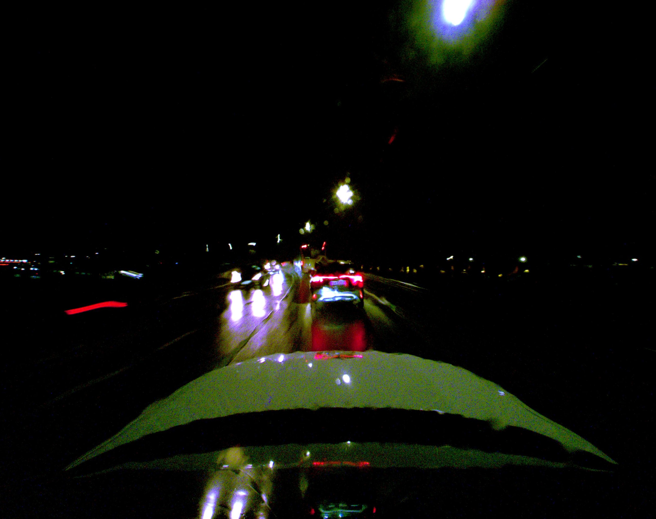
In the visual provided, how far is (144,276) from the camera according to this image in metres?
13.7

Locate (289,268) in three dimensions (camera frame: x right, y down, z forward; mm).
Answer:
(-9967, 2386, 57220)

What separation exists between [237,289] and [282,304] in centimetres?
685

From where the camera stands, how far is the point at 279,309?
7802 mm

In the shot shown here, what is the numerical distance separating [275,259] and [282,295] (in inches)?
894

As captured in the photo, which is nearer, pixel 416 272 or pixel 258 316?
pixel 258 316

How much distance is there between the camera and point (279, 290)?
13151 millimetres

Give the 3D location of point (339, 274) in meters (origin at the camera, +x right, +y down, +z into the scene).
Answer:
(0.20, 0.47, 6.97)

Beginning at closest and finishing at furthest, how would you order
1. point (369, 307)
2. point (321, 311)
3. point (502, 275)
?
1. point (321, 311)
2. point (369, 307)
3. point (502, 275)

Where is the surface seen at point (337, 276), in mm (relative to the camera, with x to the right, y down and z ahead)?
(135, 519, 6940)

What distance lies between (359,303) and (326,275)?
121 centimetres

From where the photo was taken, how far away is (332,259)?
7.02 m

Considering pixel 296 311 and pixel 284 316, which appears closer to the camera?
pixel 284 316

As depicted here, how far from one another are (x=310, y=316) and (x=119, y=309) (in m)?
4.04

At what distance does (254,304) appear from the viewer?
8772 mm

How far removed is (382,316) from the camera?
261 inches

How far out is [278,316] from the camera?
672 cm

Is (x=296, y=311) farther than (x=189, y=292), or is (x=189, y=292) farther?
(x=189, y=292)

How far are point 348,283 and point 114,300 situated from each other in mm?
5144

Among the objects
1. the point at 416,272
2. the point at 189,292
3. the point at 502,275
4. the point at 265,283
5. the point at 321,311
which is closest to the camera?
the point at 321,311

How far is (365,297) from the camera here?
6.98m

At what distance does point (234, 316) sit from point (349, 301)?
3.22 meters

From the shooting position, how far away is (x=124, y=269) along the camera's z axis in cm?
1235
